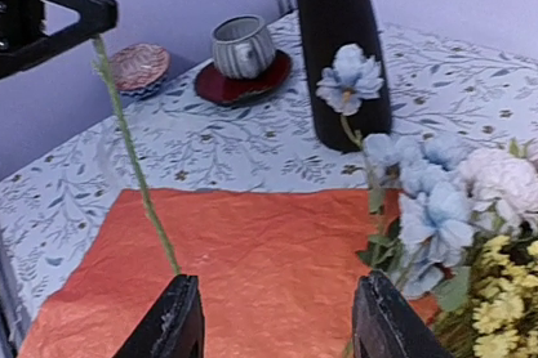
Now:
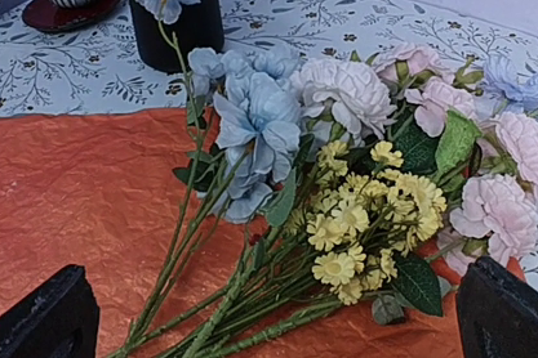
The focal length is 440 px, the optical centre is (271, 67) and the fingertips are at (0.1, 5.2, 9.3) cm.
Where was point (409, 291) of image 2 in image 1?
out of view
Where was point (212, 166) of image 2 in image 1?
[390, 250]
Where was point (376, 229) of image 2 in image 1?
[527, 314]
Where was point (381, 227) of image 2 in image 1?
[531, 311]
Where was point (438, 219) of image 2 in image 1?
out of view
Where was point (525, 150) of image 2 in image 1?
out of view
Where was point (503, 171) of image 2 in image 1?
out of view
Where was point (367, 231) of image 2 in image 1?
[521, 317]
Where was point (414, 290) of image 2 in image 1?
out of view
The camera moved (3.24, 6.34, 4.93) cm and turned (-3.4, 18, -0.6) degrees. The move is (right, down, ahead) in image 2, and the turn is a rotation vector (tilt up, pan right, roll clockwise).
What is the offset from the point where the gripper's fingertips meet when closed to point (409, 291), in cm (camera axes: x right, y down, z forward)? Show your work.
In image 1: out of view, so can't triangulate
Depth ~ 23.2 cm
Right of the camera ~ 8.3 cm
Down from the camera ~ 13.5 cm
Offset = (right, down, depth) - fingertips = (8.3, 13.5, 23.2) - (0.1, 5.2, 9.3) = (8.2, 8.3, 13.9) cm
Would closing now pinch that exact spot? no
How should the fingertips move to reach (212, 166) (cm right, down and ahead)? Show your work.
In image 1: (390, 250)
Lens distortion: too large to triangulate
Depth ~ 32.4 cm
Right of the camera ~ -4.5 cm
Down from the camera ~ 7.5 cm
Offset = (right, down, depth) - fingertips = (-4.5, 7.5, 32.4) - (0.1, 5.2, 9.3) = (-4.6, 2.3, 23.1) cm
Would closing now pinch that exact spot? no
